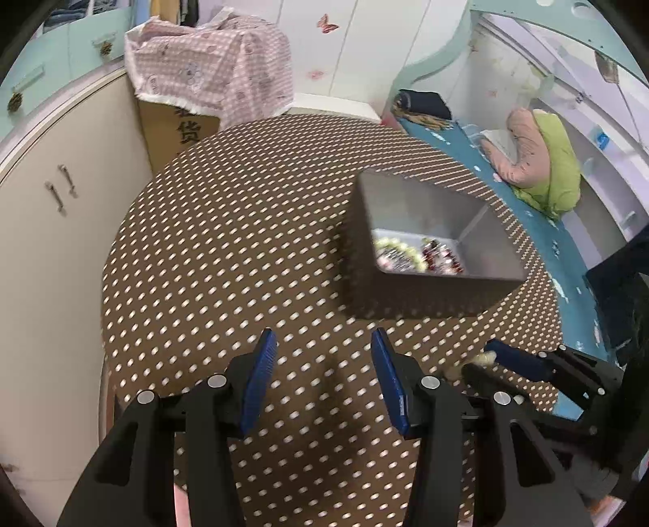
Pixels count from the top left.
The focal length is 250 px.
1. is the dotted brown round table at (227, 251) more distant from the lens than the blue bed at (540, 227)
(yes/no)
no
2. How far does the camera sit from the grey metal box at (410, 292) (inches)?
6.1 in
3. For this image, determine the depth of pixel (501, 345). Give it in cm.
15.0 cm
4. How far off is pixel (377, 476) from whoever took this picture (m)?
0.126 m
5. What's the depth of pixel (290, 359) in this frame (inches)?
6.5 in
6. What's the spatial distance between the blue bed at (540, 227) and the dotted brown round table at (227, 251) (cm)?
147.1 cm
